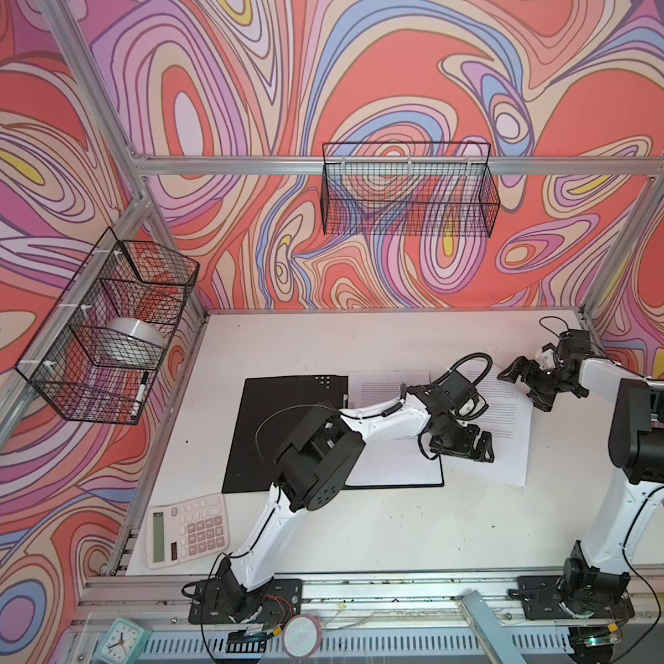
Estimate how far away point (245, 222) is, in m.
1.050
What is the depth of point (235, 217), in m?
1.037
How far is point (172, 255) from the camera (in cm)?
85.3
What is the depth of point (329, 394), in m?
1.039
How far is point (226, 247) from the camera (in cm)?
110.3
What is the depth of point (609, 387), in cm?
66.9
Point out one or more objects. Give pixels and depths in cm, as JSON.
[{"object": "pink tape roll", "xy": [298, 629], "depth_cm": 68.1}, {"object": "pink white calculator", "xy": [179, 532], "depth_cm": 80.3}, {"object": "white tape roll in basket", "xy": [138, 329], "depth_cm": 73.9}, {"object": "grey metal bar front", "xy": [480, 612], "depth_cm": 70.4}, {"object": "green alarm clock", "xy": [129, 638], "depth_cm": 69.1}]
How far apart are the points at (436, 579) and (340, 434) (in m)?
0.419
